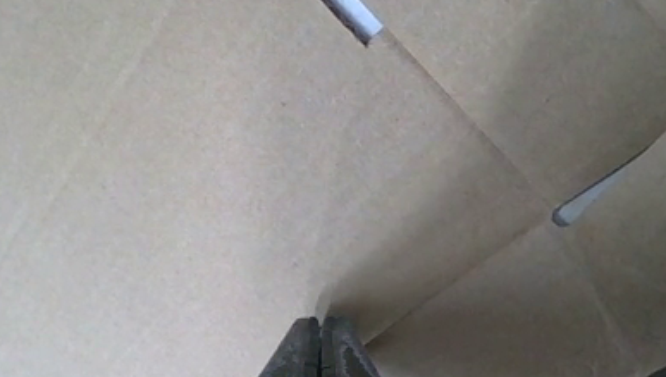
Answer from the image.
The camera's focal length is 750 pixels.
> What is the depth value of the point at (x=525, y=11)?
About 4.1 inches
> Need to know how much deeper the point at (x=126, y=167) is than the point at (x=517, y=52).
About 1.9 inches
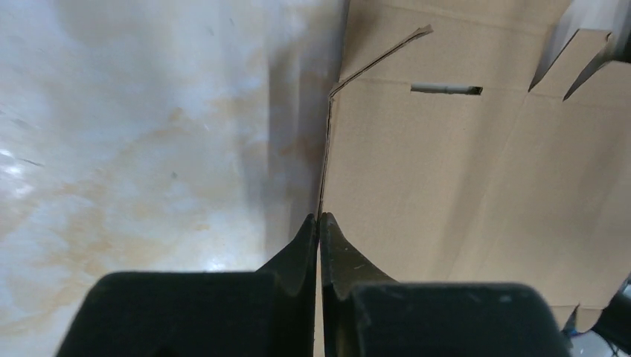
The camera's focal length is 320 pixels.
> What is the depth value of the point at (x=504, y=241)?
About 10.4 inches
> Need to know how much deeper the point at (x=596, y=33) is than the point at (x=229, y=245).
About 1.6 inches
